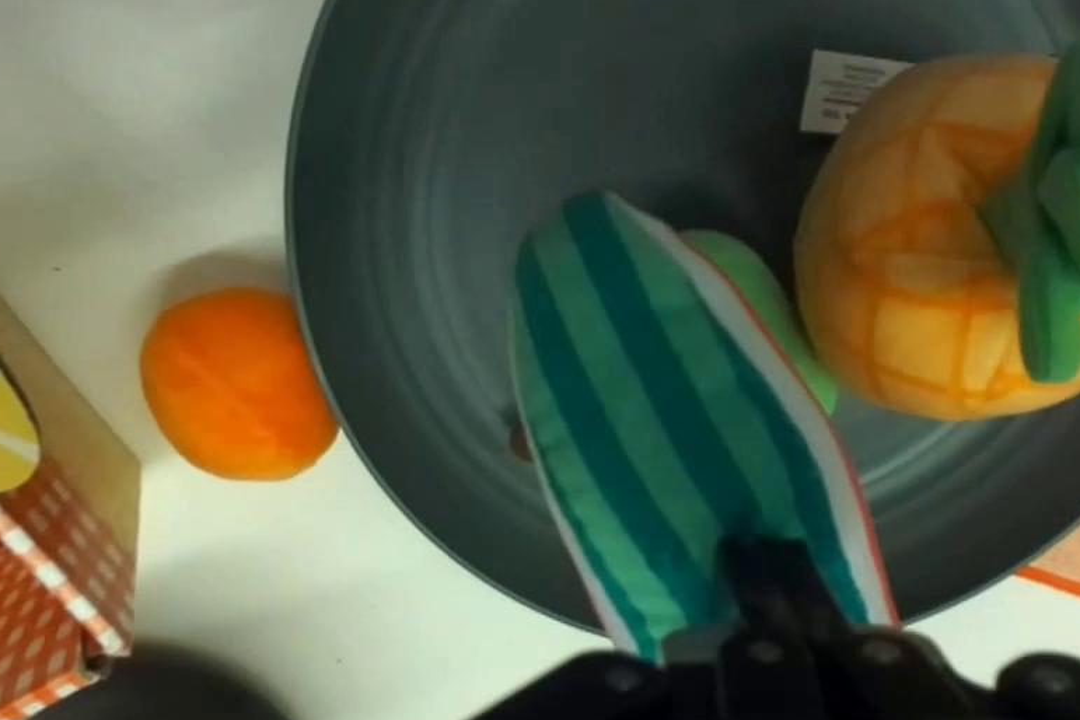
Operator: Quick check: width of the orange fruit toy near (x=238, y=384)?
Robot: 46 millimeters
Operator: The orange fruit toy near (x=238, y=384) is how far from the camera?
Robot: 278 millimeters
